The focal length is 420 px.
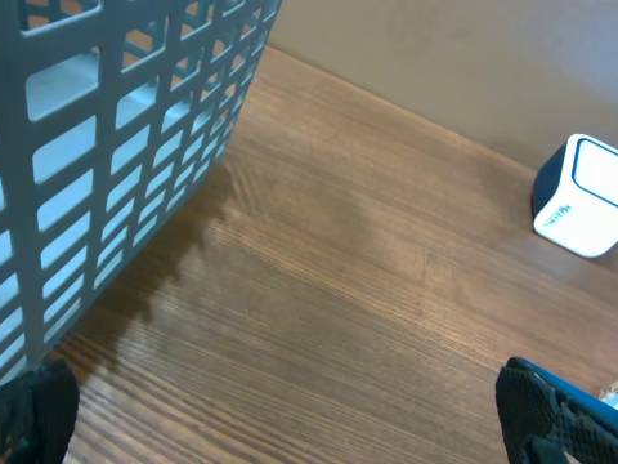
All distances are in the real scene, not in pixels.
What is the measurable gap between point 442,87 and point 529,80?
0.109 metres

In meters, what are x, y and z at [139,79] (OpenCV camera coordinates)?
(-0.060, -0.054, 0.144)

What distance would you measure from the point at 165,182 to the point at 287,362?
0.480ft

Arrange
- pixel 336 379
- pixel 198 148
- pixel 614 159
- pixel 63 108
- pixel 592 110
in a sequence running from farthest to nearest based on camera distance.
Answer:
pixel 592 110 > pixel 614 159 > pixel 336 379 > pixel 198 148 > pixel 63 108

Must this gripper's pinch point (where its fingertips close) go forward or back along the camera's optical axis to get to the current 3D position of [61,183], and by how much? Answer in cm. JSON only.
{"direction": "forward", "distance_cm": 3.7}

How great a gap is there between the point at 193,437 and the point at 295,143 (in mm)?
323

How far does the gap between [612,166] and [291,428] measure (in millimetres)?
486

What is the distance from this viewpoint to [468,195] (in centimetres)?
51.8

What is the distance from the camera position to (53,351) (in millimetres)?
244

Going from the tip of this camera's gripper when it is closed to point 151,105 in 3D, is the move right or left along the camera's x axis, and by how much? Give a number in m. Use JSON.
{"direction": "left", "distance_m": 0.058}

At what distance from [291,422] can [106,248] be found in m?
0.155

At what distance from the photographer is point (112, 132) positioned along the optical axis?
0.480 ft

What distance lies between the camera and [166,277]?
30.2 cm

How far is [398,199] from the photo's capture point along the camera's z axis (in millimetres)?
465

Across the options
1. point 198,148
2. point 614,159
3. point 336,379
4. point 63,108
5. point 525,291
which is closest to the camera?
point 63,108

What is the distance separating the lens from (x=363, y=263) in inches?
14.92

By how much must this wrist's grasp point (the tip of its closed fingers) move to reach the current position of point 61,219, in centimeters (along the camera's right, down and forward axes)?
(-8.4, -3.8, 5.0)

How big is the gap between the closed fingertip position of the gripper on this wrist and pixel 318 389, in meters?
0.203

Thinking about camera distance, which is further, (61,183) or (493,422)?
(493,422)

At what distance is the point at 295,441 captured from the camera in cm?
25.7

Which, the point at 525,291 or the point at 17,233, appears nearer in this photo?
the point at 17,233

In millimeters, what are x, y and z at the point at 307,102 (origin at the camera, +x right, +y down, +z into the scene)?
(-3, -168, 543)

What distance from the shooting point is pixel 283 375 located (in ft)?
0.928

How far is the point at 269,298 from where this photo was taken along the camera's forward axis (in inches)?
12.63

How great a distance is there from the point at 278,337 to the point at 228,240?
0.093 metres

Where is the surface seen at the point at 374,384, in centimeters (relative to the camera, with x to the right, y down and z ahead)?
(4.6, 10.9, 30.1)

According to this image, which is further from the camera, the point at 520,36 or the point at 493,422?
the point at 520,36
